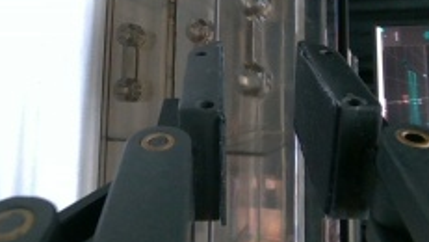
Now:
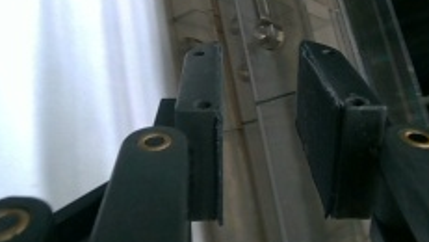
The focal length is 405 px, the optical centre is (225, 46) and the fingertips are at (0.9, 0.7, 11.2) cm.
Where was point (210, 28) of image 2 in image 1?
[159, 14]
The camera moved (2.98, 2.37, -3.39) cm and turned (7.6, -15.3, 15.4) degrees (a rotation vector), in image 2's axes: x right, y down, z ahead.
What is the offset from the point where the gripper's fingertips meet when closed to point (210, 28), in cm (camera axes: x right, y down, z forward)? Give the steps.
In image 1: (159, 14)
Lens distortion: small
With the camera's turn undone = (159, 14) rotated by (-7.6, 15.3, -15.4) degrees = (268, 72)
Parallax in x = 268 − 210 = 58 px
Pixels from centre = 268 − 225 = 43 px
Depth = (focal length × move right − pixels from centre × move ahead) / parallax = (405 × 2.98 − 43 × (-3.39)) / 58 = (1206.9 − (-145.77)) / 58 = 1352.67 / 58 = 23.3 cm
Right of the camera = (x − centre x) × depth / focal length = (210 − 225) × 23.3 / 405 = -0.9 cm
Down from the camera = (y − centre y) × depth / focal length = (28 − 46) × 23.3 / 405 = -1.0 cm
From the fingertips = (right, down, depth) − fingertips = (-0.9, -1.0, 23.3) − (0.9, 0.7, 11.2) = (-1.8, -1.7, 12.1) cm
If I closed now, would that point be between the fingertips? no
